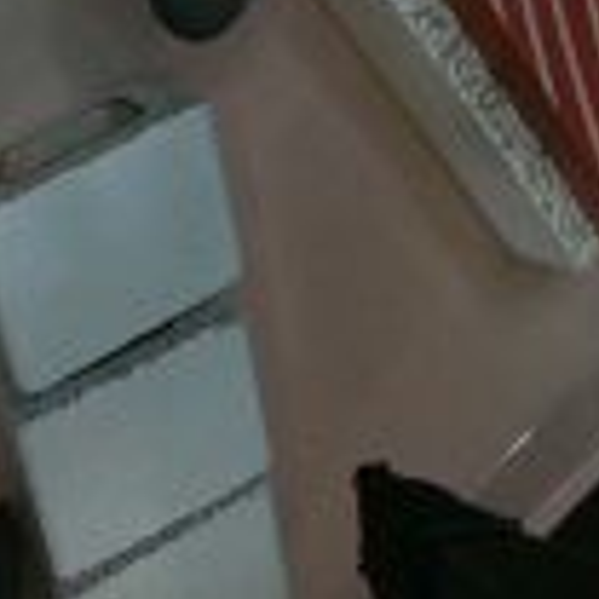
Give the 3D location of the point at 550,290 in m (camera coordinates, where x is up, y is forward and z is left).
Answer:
(0.001, 0.188, -0.049)

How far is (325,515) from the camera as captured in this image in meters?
0.177

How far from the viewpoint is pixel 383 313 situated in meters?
0.174

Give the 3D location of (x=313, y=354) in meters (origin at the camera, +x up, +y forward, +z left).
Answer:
(-0.008, 0.170, -0.002)

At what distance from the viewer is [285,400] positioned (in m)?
0.169

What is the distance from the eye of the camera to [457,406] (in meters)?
0.184

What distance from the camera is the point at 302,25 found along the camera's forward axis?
158 mm

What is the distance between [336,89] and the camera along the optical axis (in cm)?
16.3

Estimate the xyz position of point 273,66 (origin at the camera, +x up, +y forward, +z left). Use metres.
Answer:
(0.030, 0.157, 0.005)

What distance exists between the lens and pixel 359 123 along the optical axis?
16.5 cm

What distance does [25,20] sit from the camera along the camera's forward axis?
0.457 feet

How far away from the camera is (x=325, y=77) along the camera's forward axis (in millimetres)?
161
